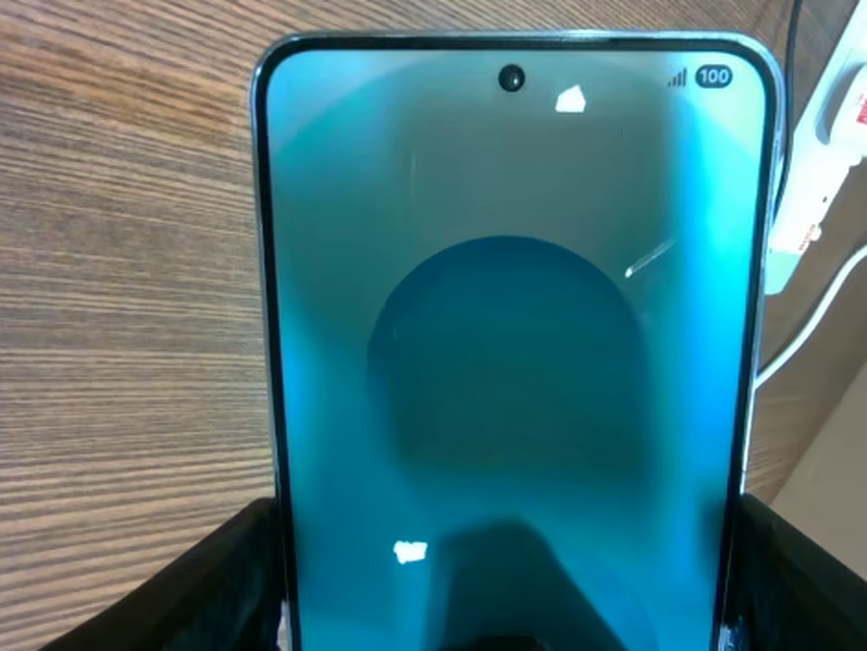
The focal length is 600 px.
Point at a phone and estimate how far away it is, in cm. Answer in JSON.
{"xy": [513, 181], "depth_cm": 7.9}
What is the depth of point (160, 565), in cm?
25.2
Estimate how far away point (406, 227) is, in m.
0.081
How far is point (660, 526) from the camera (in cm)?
9.0
